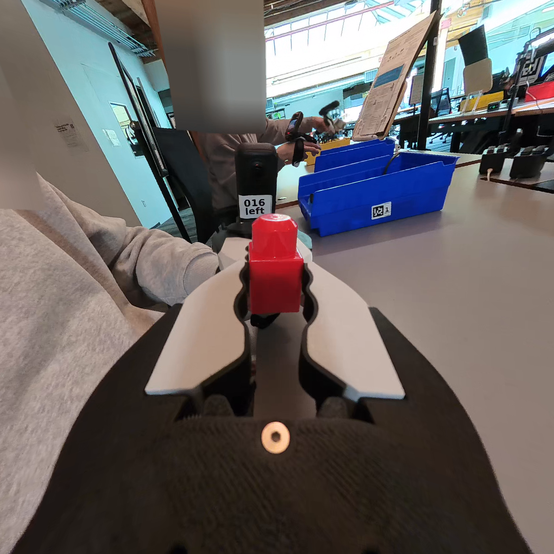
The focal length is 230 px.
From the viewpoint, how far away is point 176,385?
64 mm

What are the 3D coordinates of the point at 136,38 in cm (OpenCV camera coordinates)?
(-260.5, -444.1, 432.3)

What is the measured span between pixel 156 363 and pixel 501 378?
0.861 feet

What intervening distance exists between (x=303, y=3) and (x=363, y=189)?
6508 millimetres

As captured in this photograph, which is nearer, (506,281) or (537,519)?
(537,519)

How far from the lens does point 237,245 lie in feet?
0.695

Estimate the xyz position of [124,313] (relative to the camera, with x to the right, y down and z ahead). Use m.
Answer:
(-0.215, 0.051, 0.327)

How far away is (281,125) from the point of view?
1.017m

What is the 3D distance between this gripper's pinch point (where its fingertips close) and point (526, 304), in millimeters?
291

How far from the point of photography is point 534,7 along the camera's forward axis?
166.85 inches

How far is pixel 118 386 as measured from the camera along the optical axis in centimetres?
6.4

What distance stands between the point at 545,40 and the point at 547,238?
7.038ft

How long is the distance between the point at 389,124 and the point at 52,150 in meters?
4.317

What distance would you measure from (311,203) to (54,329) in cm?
53.6

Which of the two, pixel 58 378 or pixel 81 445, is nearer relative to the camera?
pixel 81 445

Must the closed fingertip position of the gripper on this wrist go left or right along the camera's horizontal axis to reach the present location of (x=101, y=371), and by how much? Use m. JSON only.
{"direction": "left", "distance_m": 0.170}

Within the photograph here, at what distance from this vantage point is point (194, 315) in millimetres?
89

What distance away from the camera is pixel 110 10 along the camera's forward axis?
377.6 centimetres

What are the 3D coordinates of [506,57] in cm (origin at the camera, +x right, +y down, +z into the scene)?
(405.5, -388.2, 410.6)

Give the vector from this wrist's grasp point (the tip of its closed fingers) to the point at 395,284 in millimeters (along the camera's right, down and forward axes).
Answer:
(166, 18, 178)

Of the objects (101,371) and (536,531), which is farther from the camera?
(101,371)

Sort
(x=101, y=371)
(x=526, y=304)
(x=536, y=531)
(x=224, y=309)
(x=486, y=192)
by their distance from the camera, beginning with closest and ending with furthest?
(x=224, y=309) < (x=536, y=531) < (x=101, y=371) < (x=526, y=304) < (x=486, y=192)

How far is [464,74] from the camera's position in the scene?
2101 millimetres

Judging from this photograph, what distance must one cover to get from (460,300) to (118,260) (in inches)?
19.55

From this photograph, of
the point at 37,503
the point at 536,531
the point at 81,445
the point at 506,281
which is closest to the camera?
the point at 81,445

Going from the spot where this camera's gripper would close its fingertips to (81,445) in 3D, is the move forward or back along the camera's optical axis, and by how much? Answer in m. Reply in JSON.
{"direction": "back", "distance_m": 0.094}

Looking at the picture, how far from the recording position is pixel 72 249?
30.0cm
